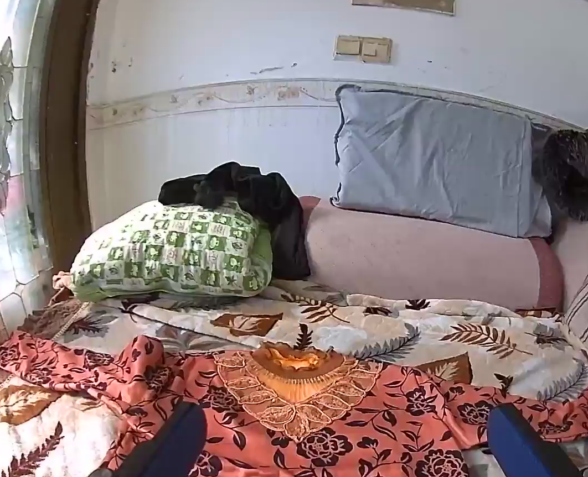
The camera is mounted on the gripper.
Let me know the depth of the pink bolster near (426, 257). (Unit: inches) The depth is 31.2 inches.
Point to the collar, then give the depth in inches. (298, 383), 20.3 inches
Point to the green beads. No green beads in view, so I can't say.
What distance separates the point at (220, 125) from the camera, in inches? The depth is 44.4 inches.
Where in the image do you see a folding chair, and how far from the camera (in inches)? I don't see any folding chair in this image.
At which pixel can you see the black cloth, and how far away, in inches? (248, 197), 34.9 inches
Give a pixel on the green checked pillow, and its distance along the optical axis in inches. (177, 257), 28.8 inches
